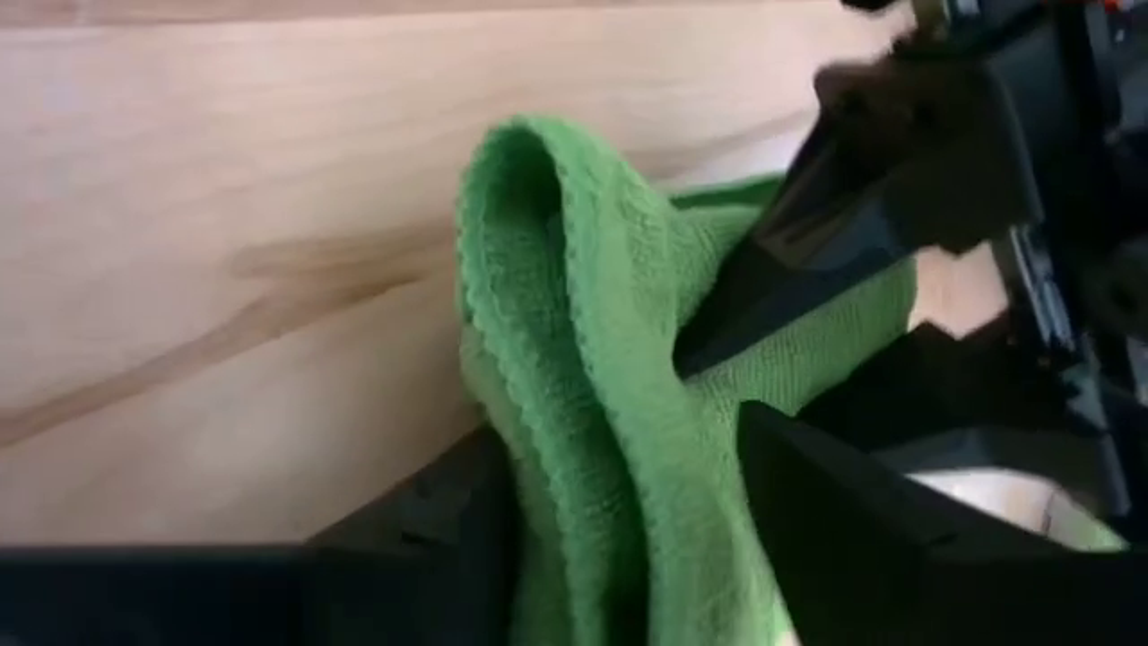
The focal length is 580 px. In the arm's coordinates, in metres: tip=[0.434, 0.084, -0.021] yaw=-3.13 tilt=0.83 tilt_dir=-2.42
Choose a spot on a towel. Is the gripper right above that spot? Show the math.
Towel: pixel (576, 447)
Going straight down, the gripper lands at: (633, 426)
Error right in the picture ≈ -0.021 m
Error up in the picture ≈ -0.003 m
Picture right, in the arm's axes = (cos(yaw), sin(yaw)) = (cos(-3.13), sin(-3.13)) = (-1.000, -0.012)
Picture up, in the arm's axes = (-sin(yaw), cos(yaw)) = (0.012, -1.000)
Move = error right × picture right + error up × picture up = -0.021 × (-1.000, -0.012) + (-0.003) × (0.012, -1.000) = (0.021, 0.003) m
Target = tip + move = (0.434, 0.084) + (0.021, 0.003) = (0.455, 0.087) m
Length of the move = √(0.021² + 0.003²) = 0.021 m
Lined up (within 0.02 m)? 0.021 ≥ 0.02, so no
